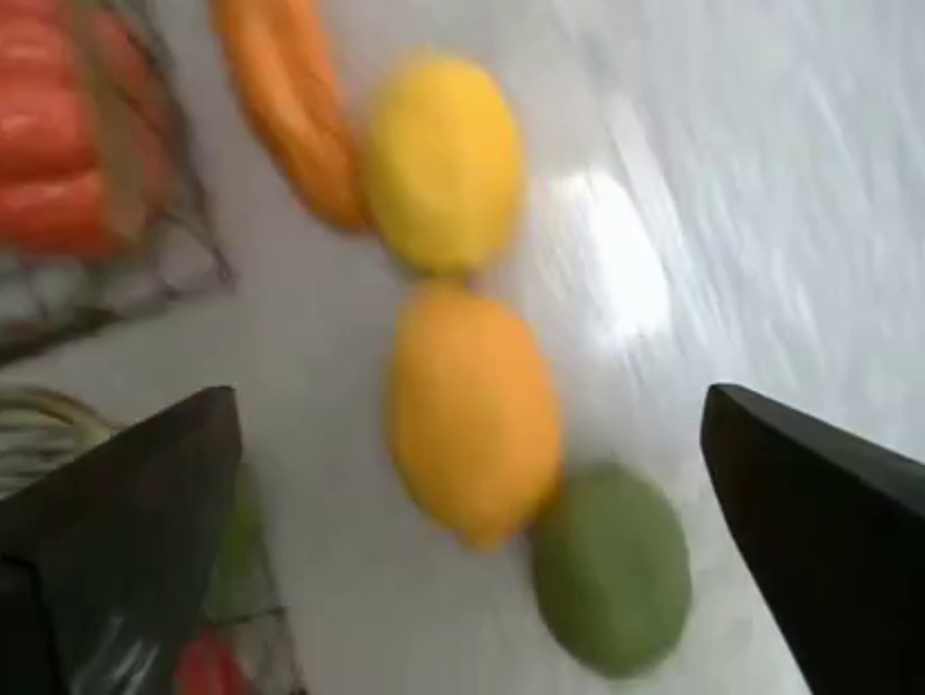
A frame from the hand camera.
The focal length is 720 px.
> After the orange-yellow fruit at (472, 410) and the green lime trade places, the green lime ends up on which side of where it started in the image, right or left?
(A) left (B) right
A
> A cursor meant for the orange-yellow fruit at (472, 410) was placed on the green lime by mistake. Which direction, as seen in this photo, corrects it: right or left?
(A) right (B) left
B
